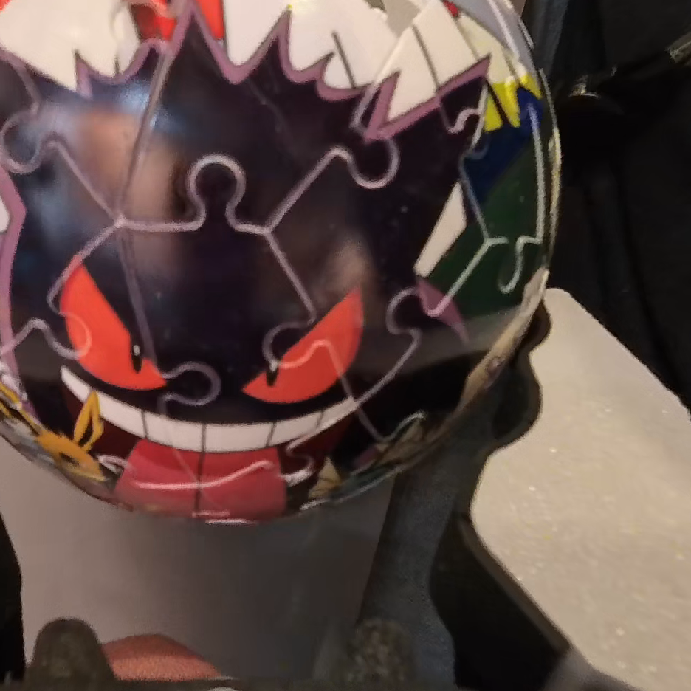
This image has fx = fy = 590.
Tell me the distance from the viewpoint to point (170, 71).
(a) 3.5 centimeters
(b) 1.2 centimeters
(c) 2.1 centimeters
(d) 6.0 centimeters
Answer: d
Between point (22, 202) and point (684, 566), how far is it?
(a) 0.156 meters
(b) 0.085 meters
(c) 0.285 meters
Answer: b
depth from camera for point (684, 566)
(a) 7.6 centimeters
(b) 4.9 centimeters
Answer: a
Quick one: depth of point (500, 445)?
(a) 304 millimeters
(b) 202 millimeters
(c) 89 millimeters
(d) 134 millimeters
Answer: c
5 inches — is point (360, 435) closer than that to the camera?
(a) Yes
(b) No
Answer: a
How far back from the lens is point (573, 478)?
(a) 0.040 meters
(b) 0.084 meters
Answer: b
